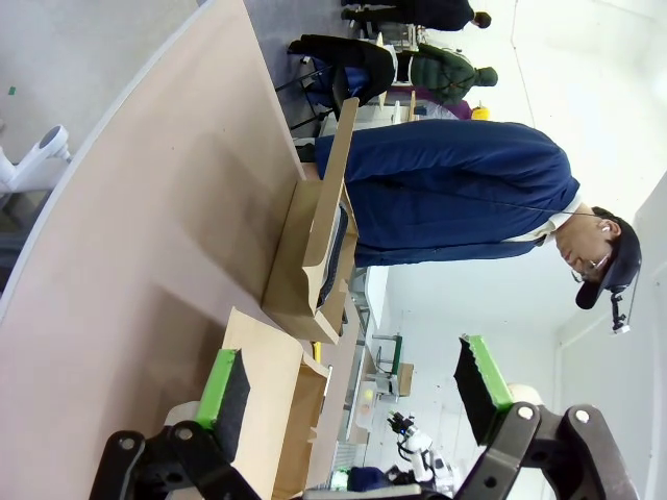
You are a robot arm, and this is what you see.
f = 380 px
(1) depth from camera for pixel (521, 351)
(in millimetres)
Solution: 3575 millimeters.
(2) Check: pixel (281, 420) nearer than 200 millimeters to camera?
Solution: No.
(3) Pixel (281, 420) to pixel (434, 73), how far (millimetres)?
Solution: 2839 millimeters.
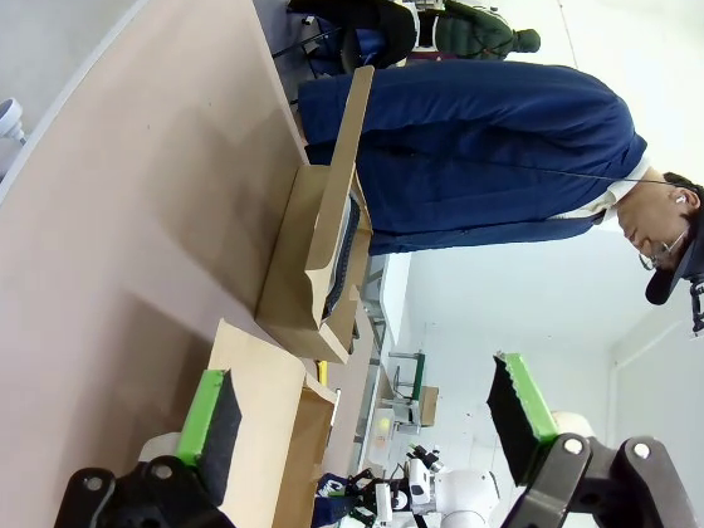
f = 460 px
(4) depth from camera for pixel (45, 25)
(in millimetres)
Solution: 806 millimeters.
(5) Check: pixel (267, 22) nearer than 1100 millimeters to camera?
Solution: No.
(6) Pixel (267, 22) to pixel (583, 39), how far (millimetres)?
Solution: 2587 millimeters.
